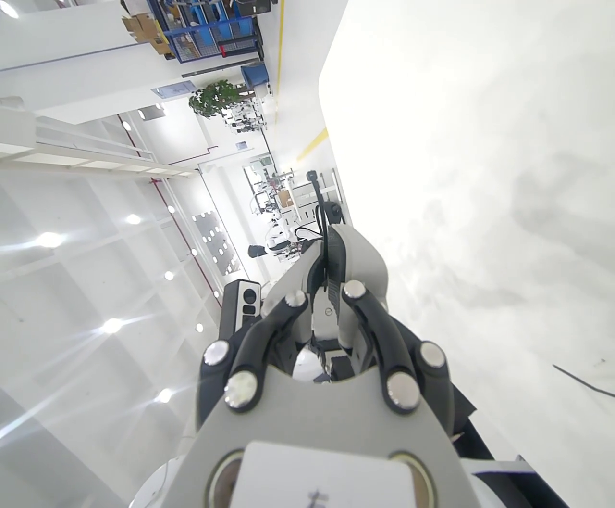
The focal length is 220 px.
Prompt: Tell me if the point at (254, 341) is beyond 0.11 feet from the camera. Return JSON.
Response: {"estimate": true}

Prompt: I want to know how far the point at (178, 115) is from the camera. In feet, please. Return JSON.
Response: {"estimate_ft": 18.9}

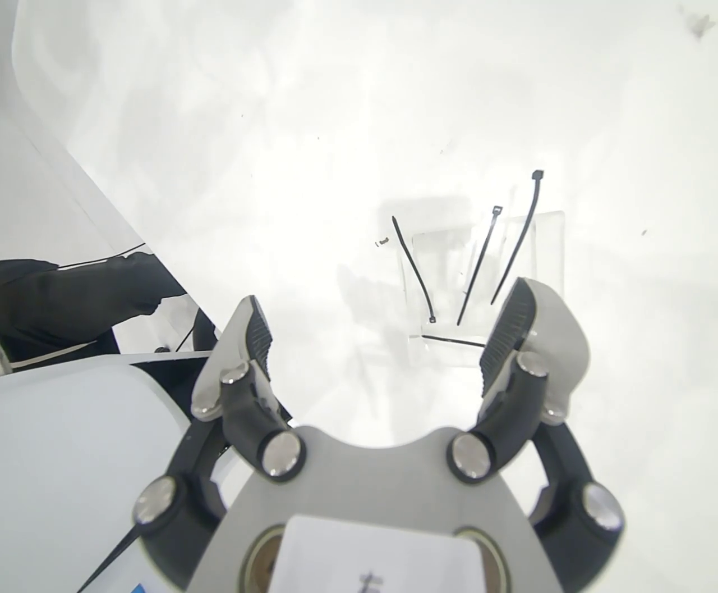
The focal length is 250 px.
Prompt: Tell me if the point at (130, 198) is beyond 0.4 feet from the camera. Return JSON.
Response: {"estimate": true}

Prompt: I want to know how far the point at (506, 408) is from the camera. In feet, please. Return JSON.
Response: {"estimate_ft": 0.2}

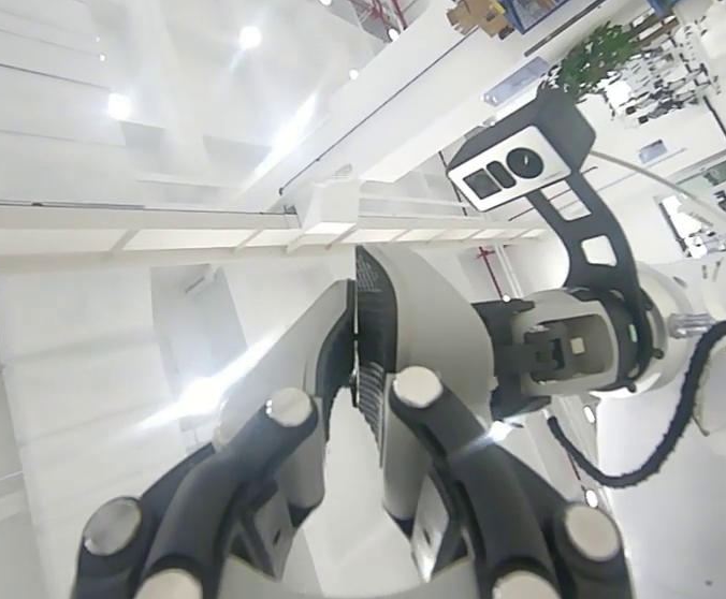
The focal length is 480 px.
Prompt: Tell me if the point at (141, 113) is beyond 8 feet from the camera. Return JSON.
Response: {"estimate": true}

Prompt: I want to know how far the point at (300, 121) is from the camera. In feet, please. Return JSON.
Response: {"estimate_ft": 21.3}

